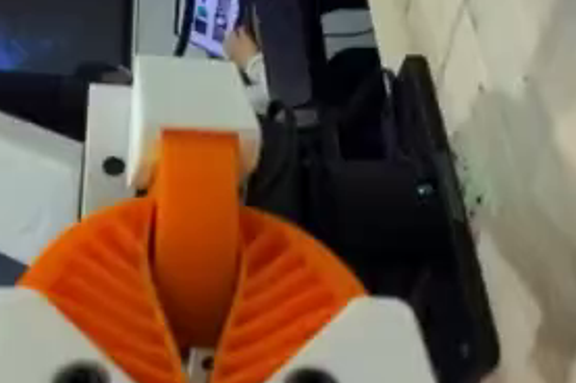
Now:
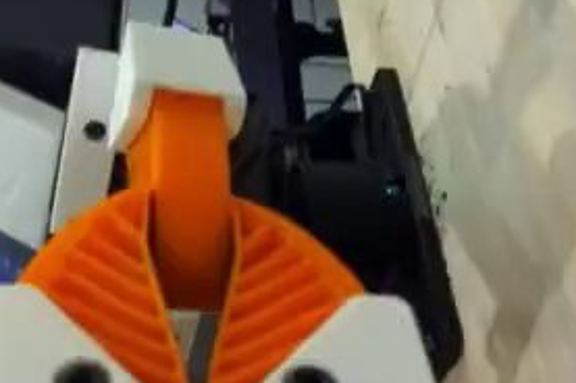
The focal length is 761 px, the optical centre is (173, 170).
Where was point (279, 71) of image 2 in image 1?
[300, 28]
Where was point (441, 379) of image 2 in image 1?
[470, 382]
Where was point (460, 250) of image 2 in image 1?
[496, 254]
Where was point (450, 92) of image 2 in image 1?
[483, 92]
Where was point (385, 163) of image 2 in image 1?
[416, 158]
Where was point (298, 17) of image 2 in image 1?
out of view
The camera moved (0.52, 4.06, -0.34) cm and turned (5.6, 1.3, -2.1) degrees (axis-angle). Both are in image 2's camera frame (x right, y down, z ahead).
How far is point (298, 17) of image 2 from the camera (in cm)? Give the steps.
In image 1: out of view, so can't triangulate
Estimated depth ≈ 81.6 cm
